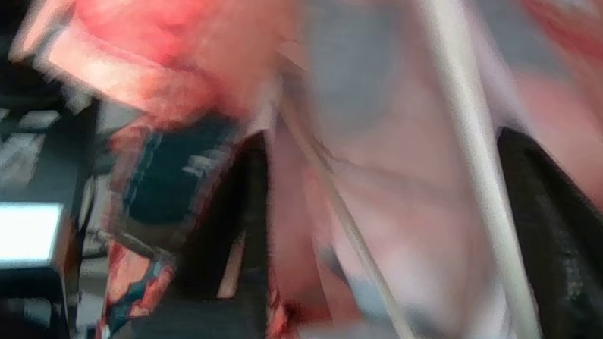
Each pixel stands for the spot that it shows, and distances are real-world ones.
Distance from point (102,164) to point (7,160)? approximately 87 millimeters
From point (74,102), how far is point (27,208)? approximately 120 millimeters
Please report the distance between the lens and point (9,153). approximately 510 millimeters
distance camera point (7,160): approximately 506 millimeters
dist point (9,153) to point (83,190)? approximately 86 millimeters
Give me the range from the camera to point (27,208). approximately 479 millimeters
